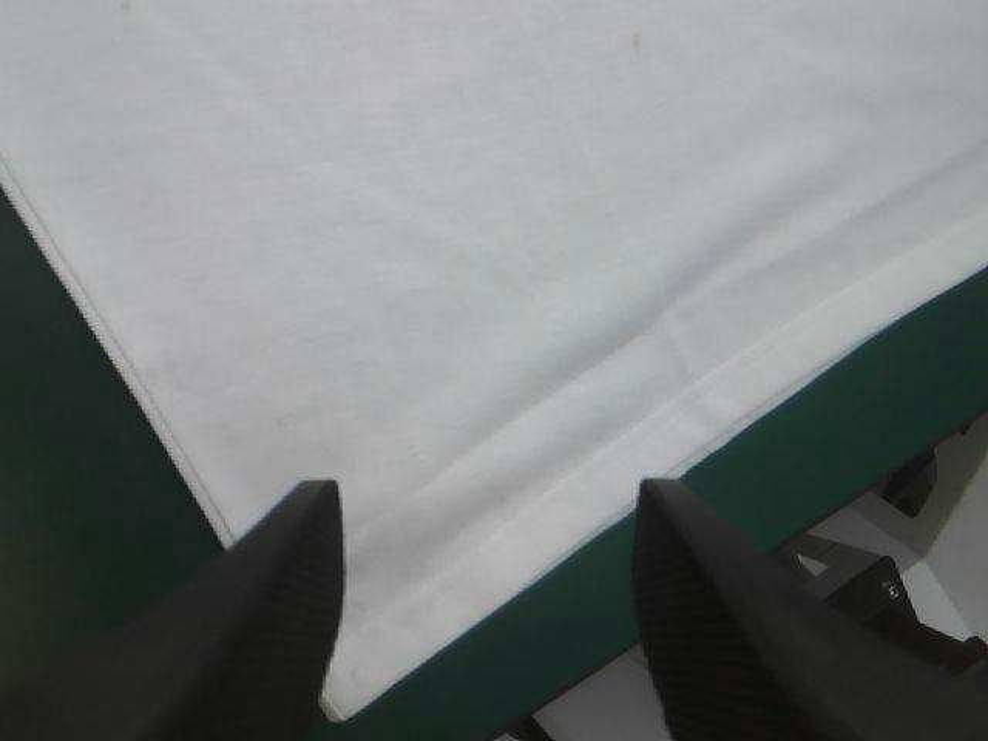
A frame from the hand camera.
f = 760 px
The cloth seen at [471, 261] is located 14.1 cm from the end effector's fingertips.
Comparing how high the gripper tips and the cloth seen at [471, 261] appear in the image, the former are lower.
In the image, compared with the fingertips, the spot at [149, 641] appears lower.
